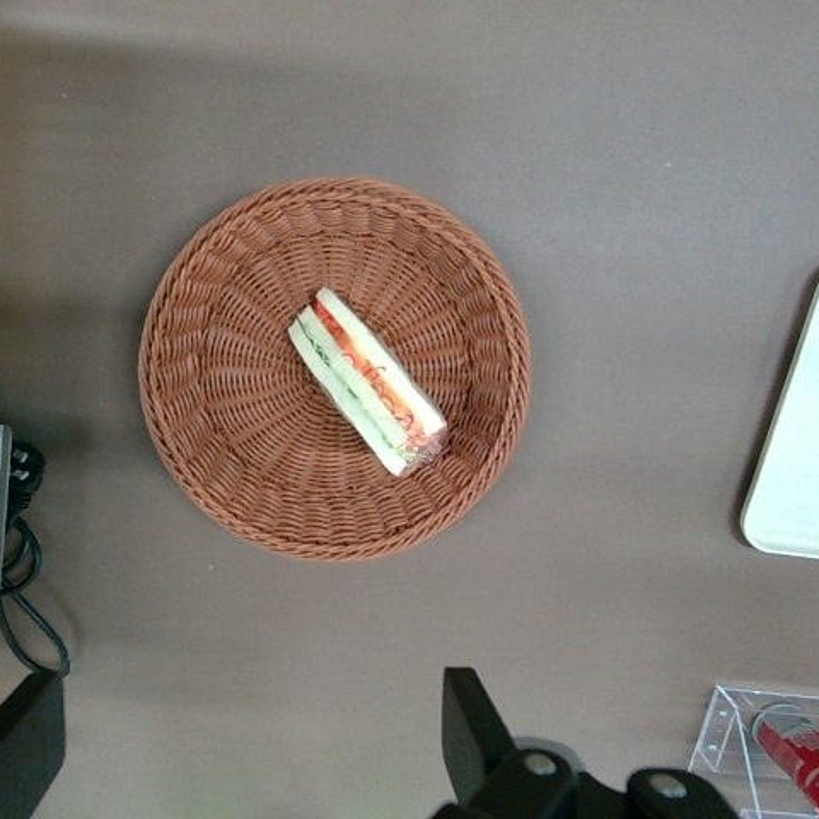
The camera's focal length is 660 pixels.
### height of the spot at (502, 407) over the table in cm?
~5.1 cm

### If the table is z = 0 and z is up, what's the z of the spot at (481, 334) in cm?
~2.9 cm

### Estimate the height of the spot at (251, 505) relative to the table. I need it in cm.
~3.5 cm

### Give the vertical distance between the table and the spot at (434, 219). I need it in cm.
~5.5 cm

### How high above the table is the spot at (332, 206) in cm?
~4.4 cm

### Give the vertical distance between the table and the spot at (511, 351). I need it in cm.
~5.7 cm

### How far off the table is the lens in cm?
~54.1 cm

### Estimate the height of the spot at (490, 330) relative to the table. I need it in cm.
~4.0 cm

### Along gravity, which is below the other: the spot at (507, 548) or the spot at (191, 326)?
the spot at (507, 548)

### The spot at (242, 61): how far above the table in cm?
~0.0 cm

